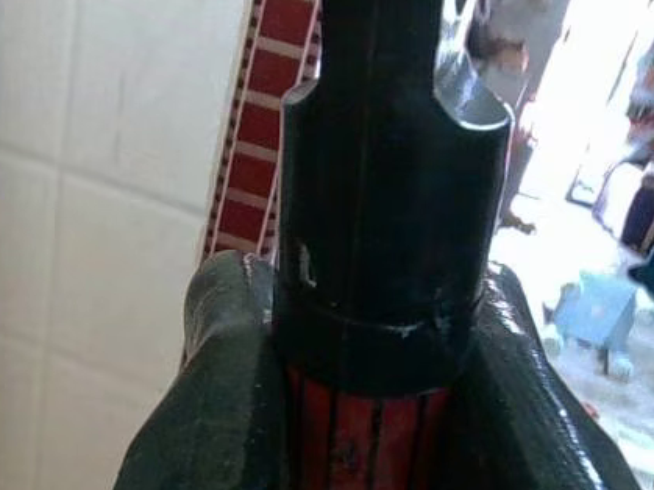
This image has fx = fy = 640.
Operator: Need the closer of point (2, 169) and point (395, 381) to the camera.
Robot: Point (395, 381) is nearer.
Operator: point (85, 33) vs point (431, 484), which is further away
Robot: Point (85, 33), I'd say.
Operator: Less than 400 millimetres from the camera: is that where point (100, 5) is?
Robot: No.
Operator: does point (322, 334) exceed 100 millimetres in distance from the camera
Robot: No.
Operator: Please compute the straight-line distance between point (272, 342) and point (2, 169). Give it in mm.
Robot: Approximately 708 millimetres.
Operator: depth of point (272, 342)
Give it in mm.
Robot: Its depth is about 75 millimetres.
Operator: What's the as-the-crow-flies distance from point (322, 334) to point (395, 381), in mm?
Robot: The distance is about 9 millimetres.
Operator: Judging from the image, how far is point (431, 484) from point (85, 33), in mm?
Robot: Estimated: 616 millimetres.
